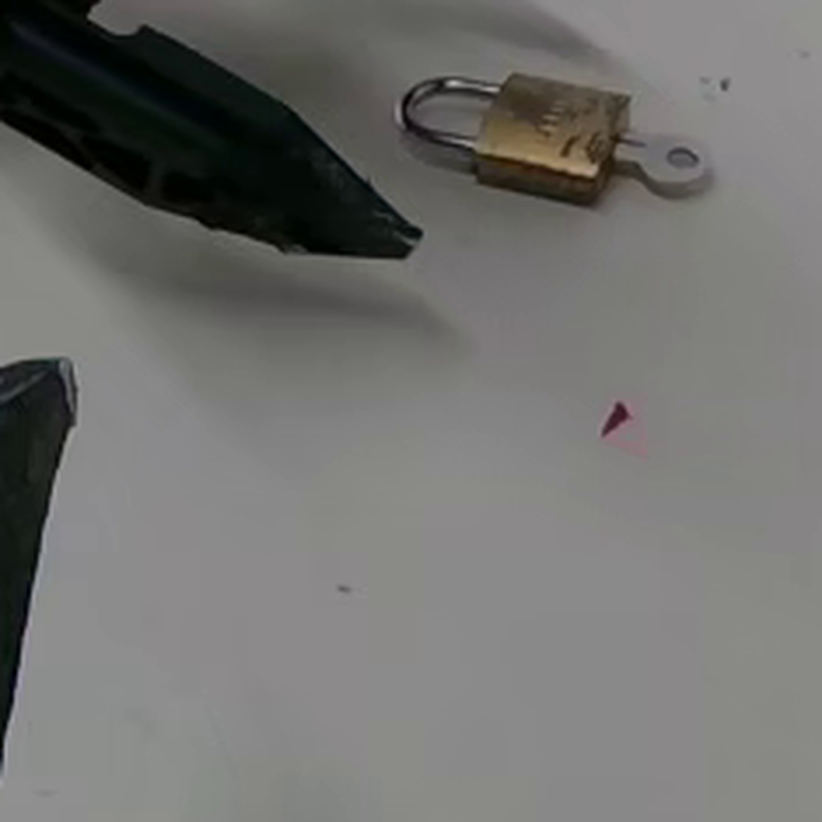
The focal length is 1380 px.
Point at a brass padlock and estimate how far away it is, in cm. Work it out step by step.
Pixel: (550, 134)
Opposite edges: (404, 111), (710, 170)
Size in the image = sqrt((710 - 404)**2 + (170 - 111)**2) = 312 px
Physical size ~ 5.4 cm
Distance = focal length * physical size / size in the image = 1380 * 5.4 / 312 = 23.9 cm
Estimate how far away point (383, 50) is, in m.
0.254
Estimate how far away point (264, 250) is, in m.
0.223
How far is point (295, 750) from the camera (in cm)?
16.2
